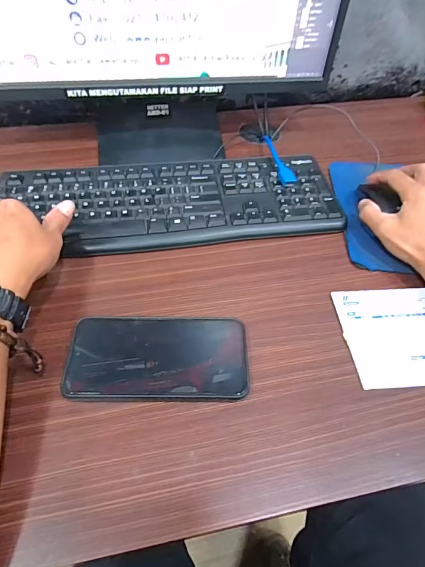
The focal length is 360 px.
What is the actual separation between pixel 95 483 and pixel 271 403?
0.155 meters

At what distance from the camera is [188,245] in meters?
0.425

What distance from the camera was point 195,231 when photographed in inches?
16.81

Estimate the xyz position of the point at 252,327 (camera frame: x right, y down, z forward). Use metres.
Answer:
(0.040, 0.044, 0.362)

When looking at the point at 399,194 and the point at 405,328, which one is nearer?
the point at 405,328

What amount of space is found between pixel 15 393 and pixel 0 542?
0.355 ft

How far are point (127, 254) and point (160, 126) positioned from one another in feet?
0.835

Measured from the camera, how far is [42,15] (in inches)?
16.69

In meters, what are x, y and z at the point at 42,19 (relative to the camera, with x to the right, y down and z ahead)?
(-0.204, -0.315, 0.427)

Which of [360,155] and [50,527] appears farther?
[360,155]

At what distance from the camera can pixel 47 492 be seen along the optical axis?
268 mm

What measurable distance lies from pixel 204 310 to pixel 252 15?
0.380m

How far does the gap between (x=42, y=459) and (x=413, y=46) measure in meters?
0.848

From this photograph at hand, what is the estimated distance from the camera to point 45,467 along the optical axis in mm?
278

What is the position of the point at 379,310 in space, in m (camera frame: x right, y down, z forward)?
(0.175, 0.029, 0.379)

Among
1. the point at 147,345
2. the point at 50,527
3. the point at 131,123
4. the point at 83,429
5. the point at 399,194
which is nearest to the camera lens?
the point at 50,527

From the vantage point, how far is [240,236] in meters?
0.430

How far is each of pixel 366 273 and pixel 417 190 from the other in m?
0.103

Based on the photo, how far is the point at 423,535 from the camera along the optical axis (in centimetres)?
45.1

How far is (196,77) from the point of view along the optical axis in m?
0.501

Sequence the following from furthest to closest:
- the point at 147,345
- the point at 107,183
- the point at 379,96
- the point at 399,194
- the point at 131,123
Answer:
the point at 379,96 > the point at 131,123 > the point at 107,183 > the point at 399,194 > the point at 147,345

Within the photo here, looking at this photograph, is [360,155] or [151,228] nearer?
[151,228]

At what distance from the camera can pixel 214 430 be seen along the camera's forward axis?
0.301 m
